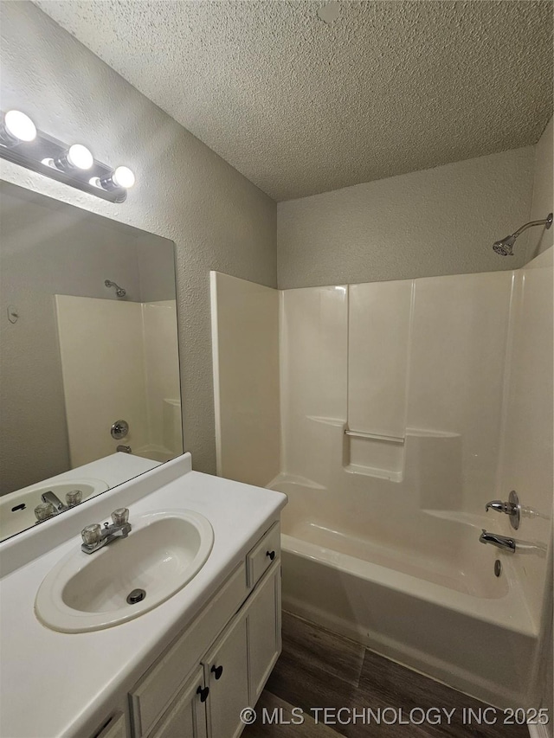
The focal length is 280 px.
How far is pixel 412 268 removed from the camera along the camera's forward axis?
1761 millimetres

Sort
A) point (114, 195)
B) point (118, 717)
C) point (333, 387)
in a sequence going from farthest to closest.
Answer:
point (333, 387)
point (114, 195)
point (118, 717)

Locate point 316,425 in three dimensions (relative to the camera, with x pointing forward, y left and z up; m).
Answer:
(2.08, -0.29, -0.41)

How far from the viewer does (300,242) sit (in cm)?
206

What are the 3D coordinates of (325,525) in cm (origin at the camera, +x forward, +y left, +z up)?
(203, -35, -113)

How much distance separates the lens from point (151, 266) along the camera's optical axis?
121 centimetres

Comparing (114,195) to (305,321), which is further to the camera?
(305,321)

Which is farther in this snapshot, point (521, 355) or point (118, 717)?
point (521, 355)

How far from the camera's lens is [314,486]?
6.83 ft

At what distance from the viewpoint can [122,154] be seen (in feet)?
3.51

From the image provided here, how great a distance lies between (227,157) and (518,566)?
248cm

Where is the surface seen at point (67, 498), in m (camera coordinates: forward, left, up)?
(0.93, 0.69, -0.43)

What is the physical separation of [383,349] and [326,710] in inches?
67.9

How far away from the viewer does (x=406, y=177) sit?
1.71 m

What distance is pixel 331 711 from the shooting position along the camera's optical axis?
3.68ft

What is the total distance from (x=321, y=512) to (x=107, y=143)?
2.32 meters

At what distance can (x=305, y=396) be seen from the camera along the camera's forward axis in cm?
213

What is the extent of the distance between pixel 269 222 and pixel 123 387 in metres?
1.53

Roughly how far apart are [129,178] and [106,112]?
234 mm

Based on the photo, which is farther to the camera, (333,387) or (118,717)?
(333,387)

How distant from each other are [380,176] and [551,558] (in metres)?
2.03

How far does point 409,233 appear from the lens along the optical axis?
68.7 inches

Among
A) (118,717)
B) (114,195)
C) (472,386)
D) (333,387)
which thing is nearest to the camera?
(118,717)
